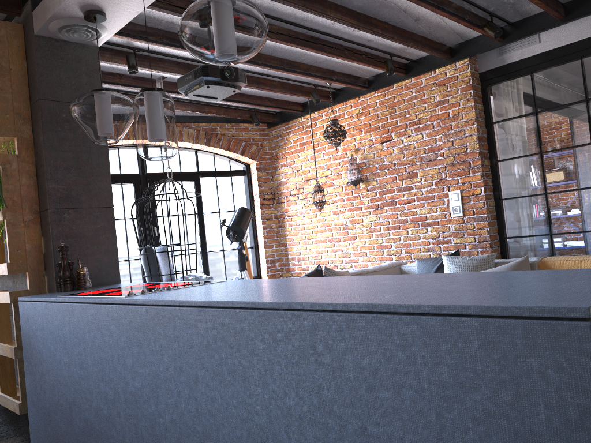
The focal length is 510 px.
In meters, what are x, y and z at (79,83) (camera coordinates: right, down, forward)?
(-1.39, -0.91, 3.28)

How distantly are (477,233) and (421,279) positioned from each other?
12.1 feet

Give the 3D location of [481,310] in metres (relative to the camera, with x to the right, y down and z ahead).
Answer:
(0.34, 0.16, 0.93)

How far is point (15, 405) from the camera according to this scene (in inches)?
120

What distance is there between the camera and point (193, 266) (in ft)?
143

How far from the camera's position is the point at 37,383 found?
9.00ft

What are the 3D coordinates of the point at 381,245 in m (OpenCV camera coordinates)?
(0.97, 0.23, 5.77)

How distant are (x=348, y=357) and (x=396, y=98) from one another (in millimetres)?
4764

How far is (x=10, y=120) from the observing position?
10.2ft

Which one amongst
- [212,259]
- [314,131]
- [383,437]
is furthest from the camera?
[212,259]

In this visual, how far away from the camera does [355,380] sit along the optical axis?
1150 millimetres

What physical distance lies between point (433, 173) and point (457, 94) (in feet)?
2.66

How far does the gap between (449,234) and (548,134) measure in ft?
4.23

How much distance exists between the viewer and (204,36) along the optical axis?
1.95 m

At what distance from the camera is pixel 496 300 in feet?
3.17

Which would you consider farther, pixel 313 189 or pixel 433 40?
pixel 313 189

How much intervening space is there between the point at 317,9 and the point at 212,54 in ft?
6.27

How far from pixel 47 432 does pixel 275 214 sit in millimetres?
4596

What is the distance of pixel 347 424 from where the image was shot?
117 cm

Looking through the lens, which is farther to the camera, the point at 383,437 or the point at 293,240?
the point at 293,240

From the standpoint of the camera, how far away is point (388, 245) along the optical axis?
5696mm

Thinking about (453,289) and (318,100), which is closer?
(453,289)

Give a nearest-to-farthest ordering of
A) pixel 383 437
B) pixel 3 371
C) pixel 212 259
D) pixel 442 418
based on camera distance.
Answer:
pixel 442 418, pixel 383 437, pixel 3 371, pixel 212 259
